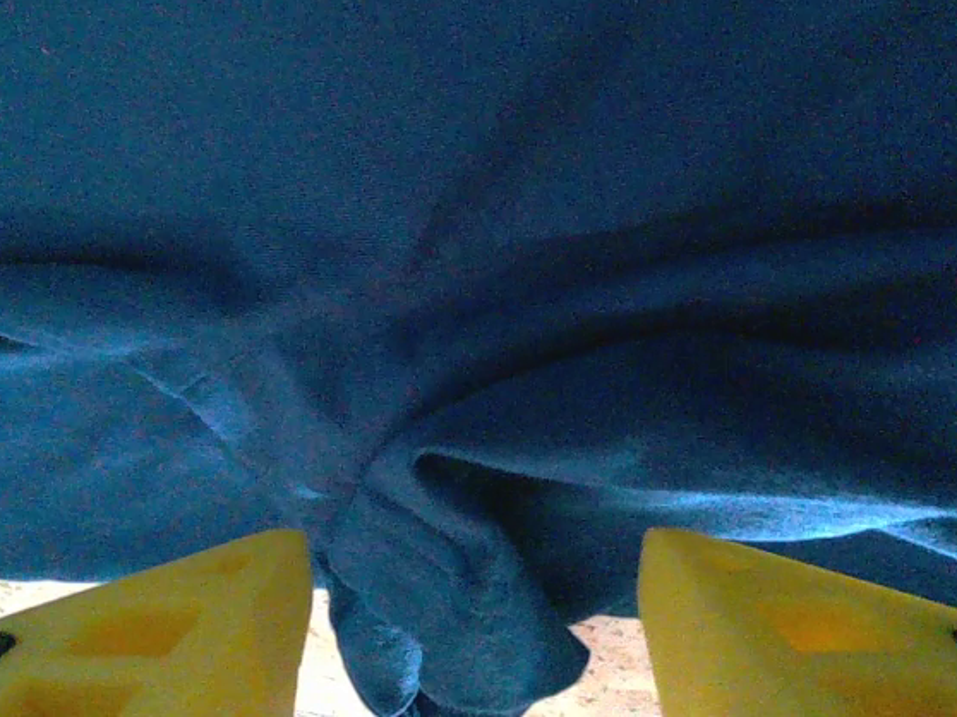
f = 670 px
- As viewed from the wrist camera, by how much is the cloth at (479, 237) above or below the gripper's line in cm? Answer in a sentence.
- The TCP, moving up or down in the tool frame to center on the cloth, needs to go 2 centimetres up.
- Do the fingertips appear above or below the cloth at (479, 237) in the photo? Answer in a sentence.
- The fingertips appear below the cloth at (479, 237) in the photo.
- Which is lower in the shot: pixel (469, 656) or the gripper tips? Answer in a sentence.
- Pixel (469, 656) is lower in the shot.
